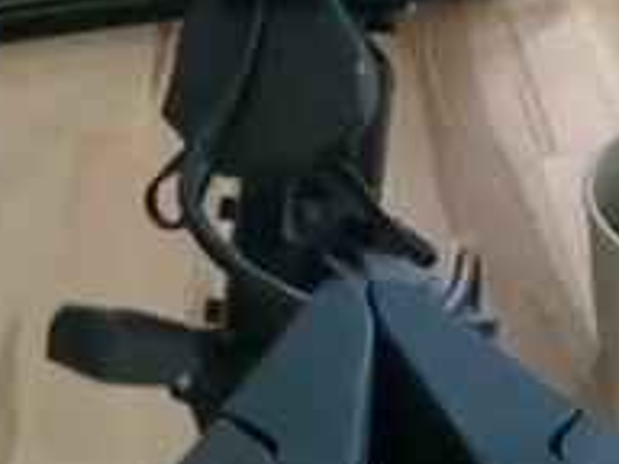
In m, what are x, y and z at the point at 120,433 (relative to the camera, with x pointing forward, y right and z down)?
(0.488, -0.087, 0.092)

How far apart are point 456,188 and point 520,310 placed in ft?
0.286

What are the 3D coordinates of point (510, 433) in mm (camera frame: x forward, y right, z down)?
(72, 13, 13)

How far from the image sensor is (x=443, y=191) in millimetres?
566

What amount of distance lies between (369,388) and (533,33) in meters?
0.599

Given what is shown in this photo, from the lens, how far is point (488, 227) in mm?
545

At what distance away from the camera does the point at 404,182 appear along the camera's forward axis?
0.575m

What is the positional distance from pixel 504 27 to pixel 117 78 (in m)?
0.249

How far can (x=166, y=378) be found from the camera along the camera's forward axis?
0.364 metres

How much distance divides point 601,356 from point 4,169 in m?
0.354

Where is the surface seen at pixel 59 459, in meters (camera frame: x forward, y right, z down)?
(0.481, -0.114, 0.102)

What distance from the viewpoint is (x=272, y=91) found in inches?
13.36

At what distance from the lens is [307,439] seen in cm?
7.0

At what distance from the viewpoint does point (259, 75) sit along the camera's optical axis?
1.108 ft

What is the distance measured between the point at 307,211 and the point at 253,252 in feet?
0.085

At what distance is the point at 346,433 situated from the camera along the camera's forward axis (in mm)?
72

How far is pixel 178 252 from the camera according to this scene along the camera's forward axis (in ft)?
1.826
